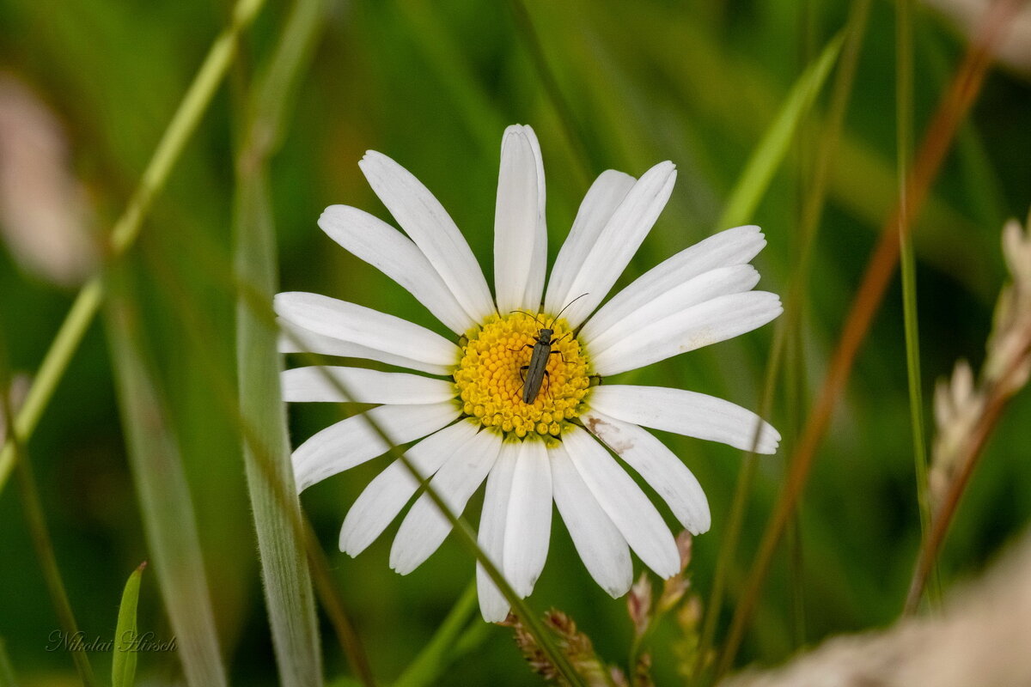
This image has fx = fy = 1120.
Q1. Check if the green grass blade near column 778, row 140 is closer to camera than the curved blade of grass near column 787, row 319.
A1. No

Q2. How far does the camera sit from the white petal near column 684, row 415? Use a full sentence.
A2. From the viewpoint of this photo, the white petal near column 684, row 415 is 112 mm away.

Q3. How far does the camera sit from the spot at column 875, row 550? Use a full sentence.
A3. The scene depth at the spot at column 875, row 550 is 169 mm.

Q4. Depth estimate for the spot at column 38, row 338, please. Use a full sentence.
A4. Along the camera's viewing axis, the spot at column 38, row 338 is 178 mm out.

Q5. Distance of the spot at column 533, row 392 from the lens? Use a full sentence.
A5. The camera is separated from the spot at column 533, row 392 by 121 mm.

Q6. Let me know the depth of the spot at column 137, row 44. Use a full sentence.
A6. Along the camera's viewing axis, the spot at column 137, row 44 is 180 mm out.

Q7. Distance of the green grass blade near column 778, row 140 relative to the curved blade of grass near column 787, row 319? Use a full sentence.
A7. The distance from the curved blade of grass near column 787, row 319 to the green grass blade near column 778, row 140 is 34 mm.

